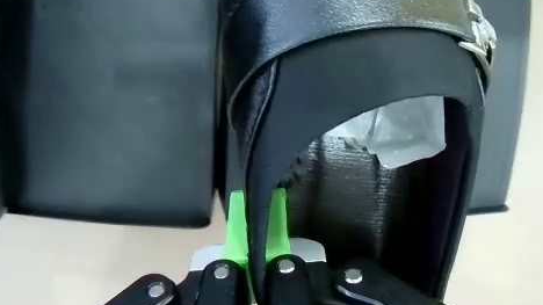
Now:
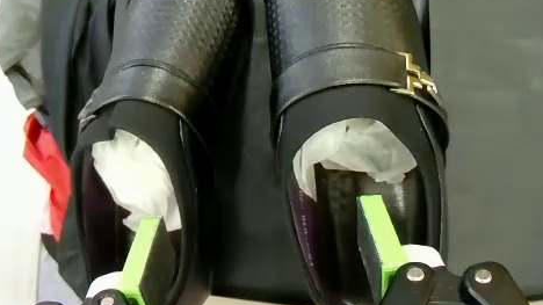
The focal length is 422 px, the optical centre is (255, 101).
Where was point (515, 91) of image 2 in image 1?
out of view
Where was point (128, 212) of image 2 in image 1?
out of view
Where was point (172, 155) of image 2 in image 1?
out of view
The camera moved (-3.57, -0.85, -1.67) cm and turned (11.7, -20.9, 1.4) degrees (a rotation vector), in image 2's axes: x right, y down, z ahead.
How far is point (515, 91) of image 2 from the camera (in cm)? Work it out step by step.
In image 1: out of view, so can't triangulate
Estimated depth ≈ 23.8 cm
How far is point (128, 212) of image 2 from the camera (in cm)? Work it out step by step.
In image 1: out of view, so can't triangulate
Estimated depth ≈ 23.8 cm
